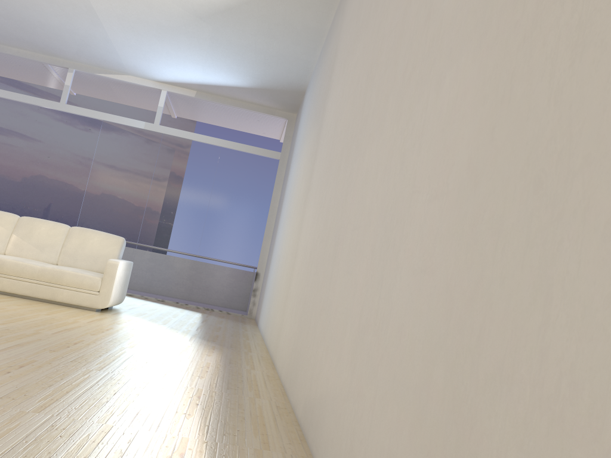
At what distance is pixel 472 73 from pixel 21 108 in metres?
13.9

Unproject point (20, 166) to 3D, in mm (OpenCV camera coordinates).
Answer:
(-6926, -1530, 12862)

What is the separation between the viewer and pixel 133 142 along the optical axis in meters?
8.82

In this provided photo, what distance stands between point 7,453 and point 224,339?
3.76 m

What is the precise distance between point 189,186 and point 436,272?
316 inches

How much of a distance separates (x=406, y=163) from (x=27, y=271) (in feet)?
16.3

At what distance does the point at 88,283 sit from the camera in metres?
5.51

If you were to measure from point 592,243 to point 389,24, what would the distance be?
198cm

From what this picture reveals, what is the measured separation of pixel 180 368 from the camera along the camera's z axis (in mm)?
3416

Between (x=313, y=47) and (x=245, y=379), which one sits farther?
(x=313, y=47)

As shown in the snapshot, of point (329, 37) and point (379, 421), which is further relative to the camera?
point (329, 37)

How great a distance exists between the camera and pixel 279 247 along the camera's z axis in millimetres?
6558

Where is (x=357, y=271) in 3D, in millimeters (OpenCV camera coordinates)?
(199, 165, 2043)

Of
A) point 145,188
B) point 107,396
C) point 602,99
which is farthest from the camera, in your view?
point 145,188

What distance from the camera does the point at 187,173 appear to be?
890cm

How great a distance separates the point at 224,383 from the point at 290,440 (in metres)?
1.00

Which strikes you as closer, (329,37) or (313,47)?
(329,37)

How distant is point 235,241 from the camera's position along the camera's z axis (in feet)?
29.2

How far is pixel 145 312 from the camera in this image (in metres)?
6.47

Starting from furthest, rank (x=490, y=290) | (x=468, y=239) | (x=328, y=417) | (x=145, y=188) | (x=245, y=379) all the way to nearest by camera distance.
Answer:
1. (x=145, y=188)
2. (x=245, y=379)
3. (x=328, y=417)
4. (x=468, y=239)
5. (x=490, y=290)

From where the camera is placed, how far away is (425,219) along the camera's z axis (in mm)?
1381

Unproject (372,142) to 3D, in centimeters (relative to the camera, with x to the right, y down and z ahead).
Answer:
(29, -37, 227)

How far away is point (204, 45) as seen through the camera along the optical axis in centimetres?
710
